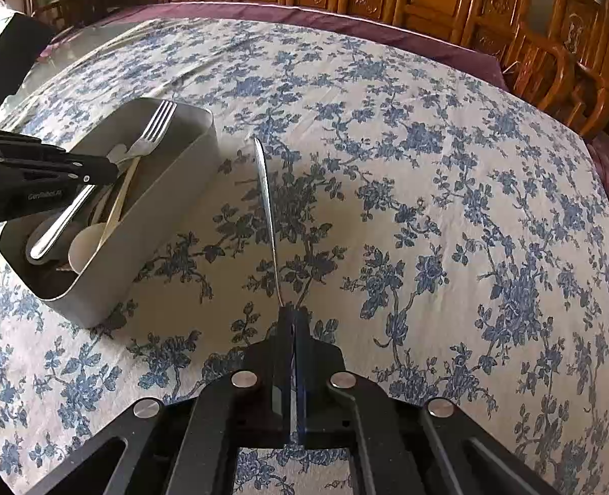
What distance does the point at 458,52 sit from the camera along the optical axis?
2.603ft

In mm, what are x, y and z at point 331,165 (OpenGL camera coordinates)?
(26, 77, -289)

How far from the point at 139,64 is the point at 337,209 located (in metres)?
0.450

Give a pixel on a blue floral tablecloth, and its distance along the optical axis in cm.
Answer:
(446, 204), 27.5 cm

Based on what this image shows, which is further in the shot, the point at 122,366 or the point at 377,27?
the point at 377,27

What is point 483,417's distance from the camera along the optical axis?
0.173 metres

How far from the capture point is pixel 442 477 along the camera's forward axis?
4.8 cm

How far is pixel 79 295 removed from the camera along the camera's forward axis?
0.158 metres

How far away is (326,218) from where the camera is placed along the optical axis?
25.6cm

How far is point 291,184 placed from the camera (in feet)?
0.899

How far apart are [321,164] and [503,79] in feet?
2.854

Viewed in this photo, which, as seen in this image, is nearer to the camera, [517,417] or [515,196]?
[517,417]

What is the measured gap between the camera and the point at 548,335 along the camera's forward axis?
206mm

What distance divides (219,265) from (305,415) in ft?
0.563

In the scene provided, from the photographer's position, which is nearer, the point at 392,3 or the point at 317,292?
the point at 317,292

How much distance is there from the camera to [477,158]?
1.047ft

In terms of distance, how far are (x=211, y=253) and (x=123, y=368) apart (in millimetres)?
110

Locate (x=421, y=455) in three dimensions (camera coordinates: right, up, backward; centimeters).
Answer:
(2.9, -5.1, -6.0)
